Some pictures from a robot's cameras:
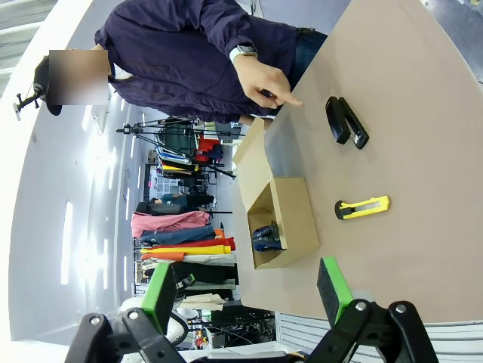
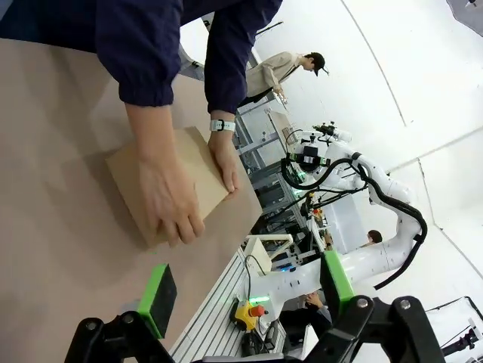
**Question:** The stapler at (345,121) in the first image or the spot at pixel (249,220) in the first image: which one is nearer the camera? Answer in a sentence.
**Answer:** The stapler at (345,121) in the first image is closer to the camera.

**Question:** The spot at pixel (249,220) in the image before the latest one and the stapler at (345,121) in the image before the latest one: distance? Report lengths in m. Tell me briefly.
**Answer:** Approximately 0.479 meters.

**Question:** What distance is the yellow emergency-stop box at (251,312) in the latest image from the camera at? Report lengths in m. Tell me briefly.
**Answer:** 0.849 meters from the camera.

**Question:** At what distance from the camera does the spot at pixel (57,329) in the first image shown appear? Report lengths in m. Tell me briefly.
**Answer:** Somewhere near 2.381 meters.

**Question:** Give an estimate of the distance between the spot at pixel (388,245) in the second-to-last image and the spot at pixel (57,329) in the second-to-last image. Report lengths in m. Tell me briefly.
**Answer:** Somewhere around 3.516 meters.

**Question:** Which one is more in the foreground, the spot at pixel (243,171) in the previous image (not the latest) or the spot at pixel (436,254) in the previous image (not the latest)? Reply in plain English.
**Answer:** The spot at pixel (436,254) in the previous image (not the latest).

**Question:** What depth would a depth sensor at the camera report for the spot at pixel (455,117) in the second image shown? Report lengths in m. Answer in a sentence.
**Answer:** Its depth is about 3.284 meters.

